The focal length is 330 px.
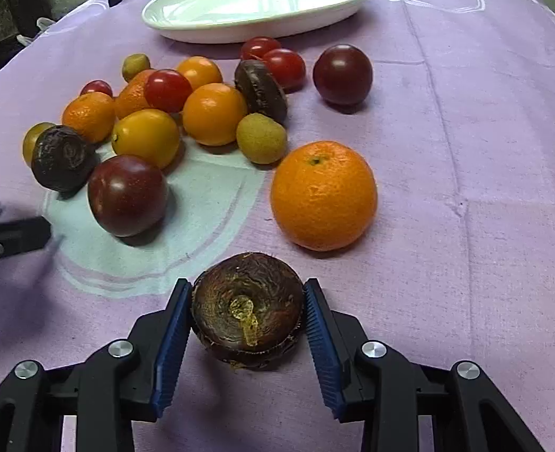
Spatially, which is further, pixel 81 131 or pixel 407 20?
pixel 407 20

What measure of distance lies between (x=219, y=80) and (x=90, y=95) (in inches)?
3.86

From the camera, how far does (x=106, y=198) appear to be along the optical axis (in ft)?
0.440

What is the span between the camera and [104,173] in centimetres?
13.6

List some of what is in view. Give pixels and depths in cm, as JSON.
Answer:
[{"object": "lone orange", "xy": [324, 194], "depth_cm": 11.9}]

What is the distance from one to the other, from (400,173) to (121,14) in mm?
476

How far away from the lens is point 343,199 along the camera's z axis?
11.8cm

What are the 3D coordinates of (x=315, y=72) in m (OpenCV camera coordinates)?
(0.025, -0.095, 0.187)

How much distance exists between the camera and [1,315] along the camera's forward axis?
0.450ft

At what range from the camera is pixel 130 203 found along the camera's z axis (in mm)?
135

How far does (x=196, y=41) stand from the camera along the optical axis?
244 millimetres

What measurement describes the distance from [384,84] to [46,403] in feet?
0.807

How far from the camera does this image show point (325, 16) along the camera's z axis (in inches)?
8.87

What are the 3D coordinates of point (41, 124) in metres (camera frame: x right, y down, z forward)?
(-0.171, -0.072, 0.184)

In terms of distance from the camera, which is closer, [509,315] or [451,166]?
[509,315]

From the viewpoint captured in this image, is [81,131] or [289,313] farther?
[81,131]

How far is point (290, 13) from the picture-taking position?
0.693 feet

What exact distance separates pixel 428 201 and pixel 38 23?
1435 mm
